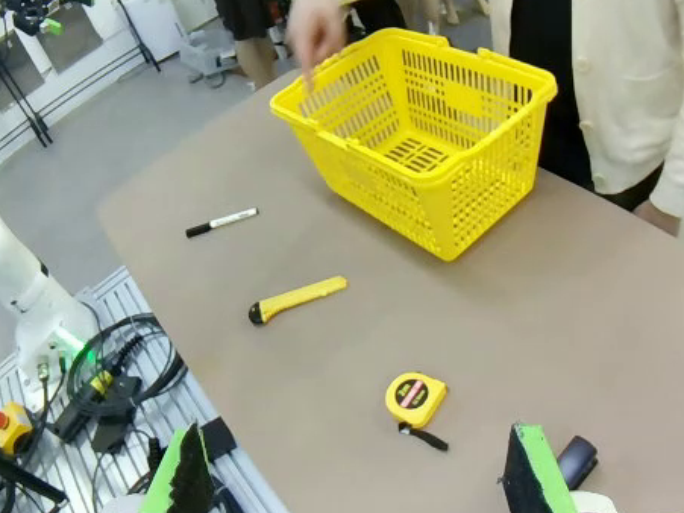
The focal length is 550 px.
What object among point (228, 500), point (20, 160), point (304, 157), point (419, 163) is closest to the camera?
point (228, 500)

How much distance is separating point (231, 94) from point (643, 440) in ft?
10.546

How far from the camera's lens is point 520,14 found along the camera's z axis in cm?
74.8

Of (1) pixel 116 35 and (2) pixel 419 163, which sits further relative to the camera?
(1) pixel 116 35

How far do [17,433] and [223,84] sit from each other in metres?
2.969

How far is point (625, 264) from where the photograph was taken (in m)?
0.650

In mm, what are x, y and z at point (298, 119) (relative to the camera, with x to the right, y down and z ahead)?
(-61, -189, 741)

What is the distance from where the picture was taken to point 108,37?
3.972m

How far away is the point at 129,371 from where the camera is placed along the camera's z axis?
975 mm

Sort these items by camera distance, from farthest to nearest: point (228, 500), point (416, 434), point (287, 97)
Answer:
point (287, 97) > point (228, 500) > point (416, 434)

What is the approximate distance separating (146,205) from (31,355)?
1.269 feet

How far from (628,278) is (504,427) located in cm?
25.6

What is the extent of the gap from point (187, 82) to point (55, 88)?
124.7 centimetres

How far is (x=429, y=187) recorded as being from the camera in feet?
1.932

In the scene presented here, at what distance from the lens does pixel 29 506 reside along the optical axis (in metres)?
0.822

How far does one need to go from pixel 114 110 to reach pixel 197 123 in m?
1.066

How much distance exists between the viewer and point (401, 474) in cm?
56.3

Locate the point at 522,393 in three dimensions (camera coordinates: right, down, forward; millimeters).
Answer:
(203, 154, 583)

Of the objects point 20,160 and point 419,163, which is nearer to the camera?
point 419,163

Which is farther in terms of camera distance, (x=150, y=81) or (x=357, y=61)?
(x=150, y=81)

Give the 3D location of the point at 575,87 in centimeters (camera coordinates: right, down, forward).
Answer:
(34.2, -25.0, 73.3)

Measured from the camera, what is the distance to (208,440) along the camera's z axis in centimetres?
81.4

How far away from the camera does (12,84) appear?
359.8 cm
